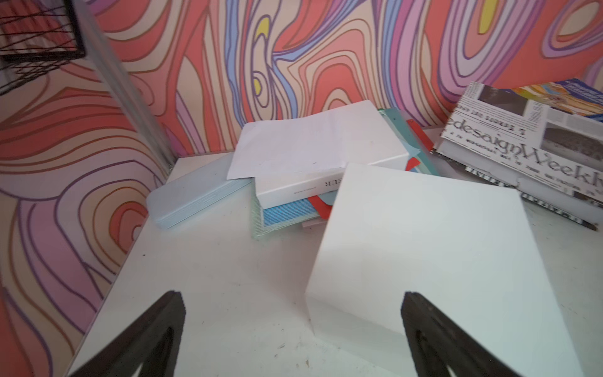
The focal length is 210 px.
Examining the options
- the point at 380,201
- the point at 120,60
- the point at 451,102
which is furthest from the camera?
the point at 451,102

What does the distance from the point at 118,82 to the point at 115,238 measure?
0.924 ft

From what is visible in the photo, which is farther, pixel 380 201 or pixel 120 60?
pixel 120 60

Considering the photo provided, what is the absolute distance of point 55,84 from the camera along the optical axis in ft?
1.054

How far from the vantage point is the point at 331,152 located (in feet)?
1.226

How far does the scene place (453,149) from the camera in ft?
1.245

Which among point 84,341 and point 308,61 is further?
point 308,61

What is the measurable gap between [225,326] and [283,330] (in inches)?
3.11

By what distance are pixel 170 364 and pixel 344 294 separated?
11.8 cm

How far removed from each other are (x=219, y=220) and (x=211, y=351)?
0.194 m

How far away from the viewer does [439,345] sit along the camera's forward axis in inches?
2.92

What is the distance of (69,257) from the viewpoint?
31.2 cm

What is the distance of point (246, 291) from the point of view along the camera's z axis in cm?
31.0

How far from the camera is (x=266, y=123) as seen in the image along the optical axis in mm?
455

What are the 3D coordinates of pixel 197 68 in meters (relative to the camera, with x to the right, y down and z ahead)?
(-0.217, -0.225, 0.437)

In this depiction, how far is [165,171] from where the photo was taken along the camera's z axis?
0.542 meters

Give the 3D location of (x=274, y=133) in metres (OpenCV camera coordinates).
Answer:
(-0.056, -0.099, 0.432)

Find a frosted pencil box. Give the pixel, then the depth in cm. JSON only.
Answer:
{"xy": [195, 195], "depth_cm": 40.5}
